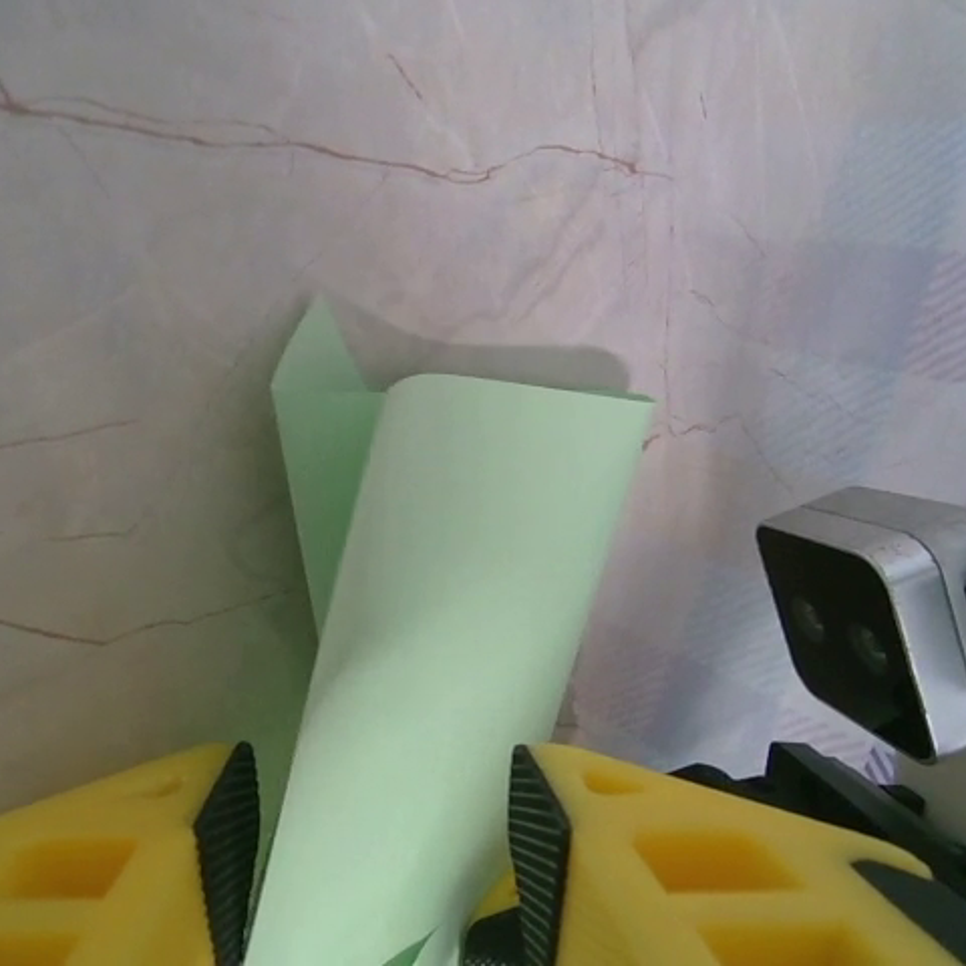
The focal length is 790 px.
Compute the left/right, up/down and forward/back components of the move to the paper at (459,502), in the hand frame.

right 0.011 meters / up 0.023 meters / forward 0.028 meters

